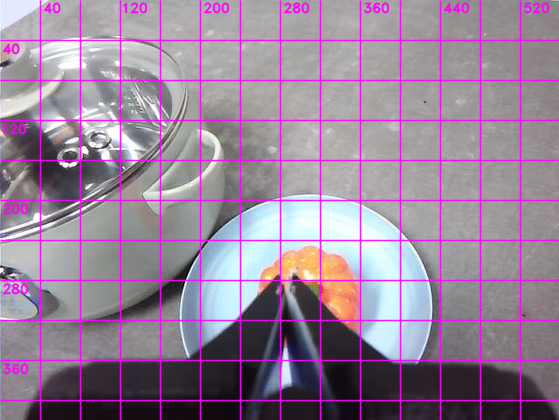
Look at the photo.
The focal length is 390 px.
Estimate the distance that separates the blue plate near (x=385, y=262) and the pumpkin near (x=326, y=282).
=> 0.09 meters
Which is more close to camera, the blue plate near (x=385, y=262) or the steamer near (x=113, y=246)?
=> the steamer
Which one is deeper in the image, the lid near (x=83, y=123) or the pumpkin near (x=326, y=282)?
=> the lid
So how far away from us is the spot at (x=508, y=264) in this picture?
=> 0.34 meters
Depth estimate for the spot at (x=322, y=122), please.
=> 0.48 meters
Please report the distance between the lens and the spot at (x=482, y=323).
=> 0.31 meters
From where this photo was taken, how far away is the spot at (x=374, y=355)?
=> 0.08 meters
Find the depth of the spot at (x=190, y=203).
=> 0.31 meters
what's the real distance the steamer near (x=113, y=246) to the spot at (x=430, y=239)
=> 0.27 meters
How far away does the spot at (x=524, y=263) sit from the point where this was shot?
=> 0.34 meters
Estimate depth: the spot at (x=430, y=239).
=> 0.36 meters
